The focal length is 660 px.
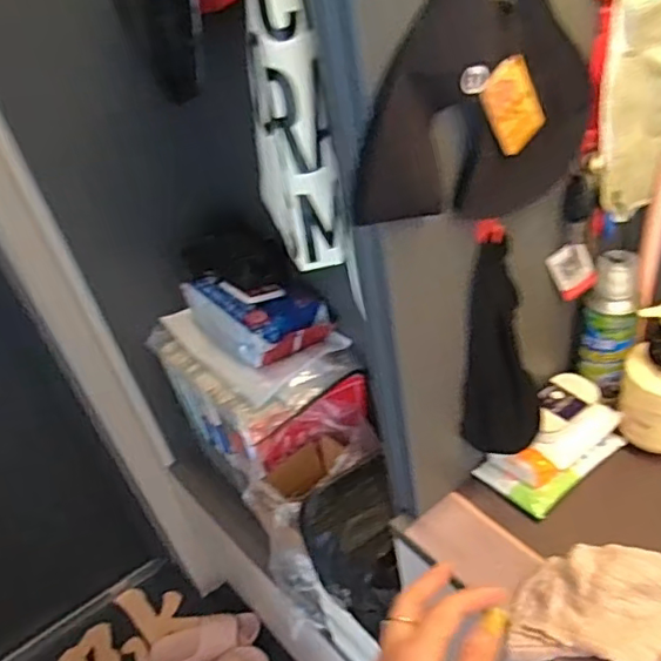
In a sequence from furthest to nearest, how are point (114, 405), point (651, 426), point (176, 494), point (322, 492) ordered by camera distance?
point (176, 494)
point (114, 405)
point (322, 492)
point (651, 426)

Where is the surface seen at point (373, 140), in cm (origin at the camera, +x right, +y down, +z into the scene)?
(2.6, -9.8, 36.9)

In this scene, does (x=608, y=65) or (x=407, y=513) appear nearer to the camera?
(x=608, y=65)

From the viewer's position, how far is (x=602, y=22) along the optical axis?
43.9 cm

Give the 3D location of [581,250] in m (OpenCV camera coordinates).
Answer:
(0.203, -0.062, 0.523)

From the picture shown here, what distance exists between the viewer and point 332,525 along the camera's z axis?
776mm

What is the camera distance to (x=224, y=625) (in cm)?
150.8

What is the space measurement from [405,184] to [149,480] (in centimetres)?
120.8

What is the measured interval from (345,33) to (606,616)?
40.2 cm

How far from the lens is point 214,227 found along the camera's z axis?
1.184 m

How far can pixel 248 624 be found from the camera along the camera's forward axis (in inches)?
59.52

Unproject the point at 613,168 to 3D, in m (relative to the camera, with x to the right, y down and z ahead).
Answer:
(0.207, -0.116, 0.479)

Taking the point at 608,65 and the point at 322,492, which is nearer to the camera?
the point at 608,65

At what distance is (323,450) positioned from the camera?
3.736 feet

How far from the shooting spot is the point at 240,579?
1609 mm

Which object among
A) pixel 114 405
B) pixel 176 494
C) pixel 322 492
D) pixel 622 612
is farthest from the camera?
pixel 176 494

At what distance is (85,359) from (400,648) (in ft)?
3.233

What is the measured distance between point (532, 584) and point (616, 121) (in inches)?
13.49

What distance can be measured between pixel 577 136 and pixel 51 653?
163.7cm

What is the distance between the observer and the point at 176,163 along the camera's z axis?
1175 millimetres

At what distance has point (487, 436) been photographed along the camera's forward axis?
537mm

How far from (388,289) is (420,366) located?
75 mm

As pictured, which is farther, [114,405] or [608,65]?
[114,405]
